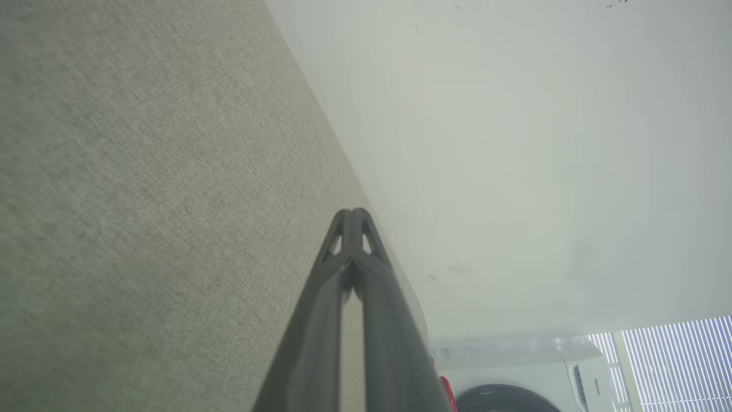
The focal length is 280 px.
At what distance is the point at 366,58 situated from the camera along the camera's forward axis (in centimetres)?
57.2

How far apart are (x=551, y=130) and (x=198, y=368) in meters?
0.73

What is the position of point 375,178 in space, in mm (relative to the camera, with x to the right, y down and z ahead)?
(24, -43, 748)

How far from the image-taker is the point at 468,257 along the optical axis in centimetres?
89.2

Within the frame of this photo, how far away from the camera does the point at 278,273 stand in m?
0.22

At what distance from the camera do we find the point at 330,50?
22.38 inches

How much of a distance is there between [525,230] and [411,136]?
44.6cm

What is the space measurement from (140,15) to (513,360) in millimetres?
1401

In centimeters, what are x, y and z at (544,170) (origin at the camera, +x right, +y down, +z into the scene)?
(43.5, -5.8, 67.6)

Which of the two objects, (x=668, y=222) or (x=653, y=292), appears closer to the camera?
(x=668, y=222)

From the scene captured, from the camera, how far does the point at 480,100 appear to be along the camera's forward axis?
1.956ft

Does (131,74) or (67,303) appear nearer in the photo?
(67,303)

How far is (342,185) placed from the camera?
378mm

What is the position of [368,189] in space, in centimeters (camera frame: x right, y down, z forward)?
(0.4, -1.5, 77.2)

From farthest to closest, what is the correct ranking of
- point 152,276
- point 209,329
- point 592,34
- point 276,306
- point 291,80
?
point 592,34, point 291,80, point 276,306, point 209,329, point 152,276

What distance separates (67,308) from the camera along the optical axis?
0.359 ft

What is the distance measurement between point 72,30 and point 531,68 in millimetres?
654

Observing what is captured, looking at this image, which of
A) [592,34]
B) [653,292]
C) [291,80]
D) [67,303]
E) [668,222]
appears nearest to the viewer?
[67,303]

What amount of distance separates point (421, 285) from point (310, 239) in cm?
82.3

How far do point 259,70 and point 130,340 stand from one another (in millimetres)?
236

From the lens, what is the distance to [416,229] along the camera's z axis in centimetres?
84.3

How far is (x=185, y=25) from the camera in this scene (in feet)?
0.64

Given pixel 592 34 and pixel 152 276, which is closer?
pixel 152 276
